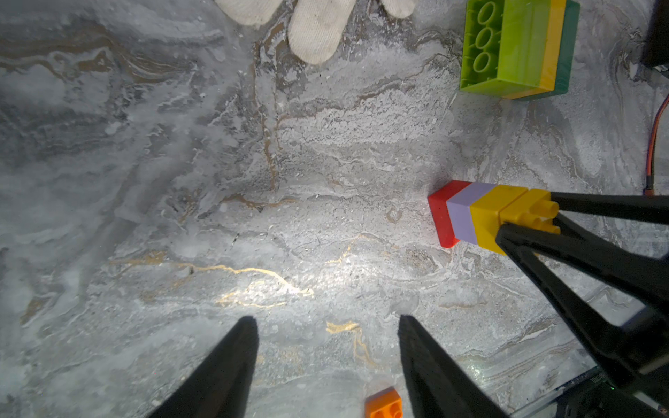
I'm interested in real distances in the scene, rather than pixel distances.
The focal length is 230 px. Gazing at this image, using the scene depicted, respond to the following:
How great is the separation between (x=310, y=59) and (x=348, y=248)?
121mm

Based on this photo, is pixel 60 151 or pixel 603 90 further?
pixel 603 90

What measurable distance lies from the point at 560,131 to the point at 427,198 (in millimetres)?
185

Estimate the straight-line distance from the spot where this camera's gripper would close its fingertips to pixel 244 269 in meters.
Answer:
0.077

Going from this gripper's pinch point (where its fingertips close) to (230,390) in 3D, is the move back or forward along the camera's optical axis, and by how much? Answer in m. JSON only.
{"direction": "back", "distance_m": 0.020}

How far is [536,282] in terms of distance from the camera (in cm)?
14.6

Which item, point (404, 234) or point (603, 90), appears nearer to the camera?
point (404, 234)

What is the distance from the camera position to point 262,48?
0.136 m

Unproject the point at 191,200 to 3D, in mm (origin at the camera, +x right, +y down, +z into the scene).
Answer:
(-78, 1, 133)

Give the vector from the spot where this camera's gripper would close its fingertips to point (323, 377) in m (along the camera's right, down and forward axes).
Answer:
(-0.005, 0.081, 0.087)

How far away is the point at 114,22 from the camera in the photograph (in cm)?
11.2

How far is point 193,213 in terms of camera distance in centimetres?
13.5

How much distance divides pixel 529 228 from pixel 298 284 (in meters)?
0.149

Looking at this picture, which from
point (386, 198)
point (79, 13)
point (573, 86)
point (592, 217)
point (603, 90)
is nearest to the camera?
point (79, 13)

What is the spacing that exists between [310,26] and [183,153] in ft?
0.329

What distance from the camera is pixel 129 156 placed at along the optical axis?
120mm

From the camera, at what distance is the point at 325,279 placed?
0.171 meters

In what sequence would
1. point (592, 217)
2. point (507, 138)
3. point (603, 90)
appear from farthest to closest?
point (592, 217), point (603, 90), point (507, 138)

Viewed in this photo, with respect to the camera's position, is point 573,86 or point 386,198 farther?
point 573,86

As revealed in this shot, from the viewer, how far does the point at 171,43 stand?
12.1 cm

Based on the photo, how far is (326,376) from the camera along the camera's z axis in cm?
18.3

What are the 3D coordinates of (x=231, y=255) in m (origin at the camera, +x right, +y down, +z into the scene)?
(-0.061, 0.033, 0.145)

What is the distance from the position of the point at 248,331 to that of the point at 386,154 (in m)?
0.138

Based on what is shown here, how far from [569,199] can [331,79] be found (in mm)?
173

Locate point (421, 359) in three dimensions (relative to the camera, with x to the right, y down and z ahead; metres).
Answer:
(0.030, 0.049, 0.076)

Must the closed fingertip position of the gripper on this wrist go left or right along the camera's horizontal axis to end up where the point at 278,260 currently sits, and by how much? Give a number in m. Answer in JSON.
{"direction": "left", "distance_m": 0.034}

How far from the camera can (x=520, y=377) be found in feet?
0.935
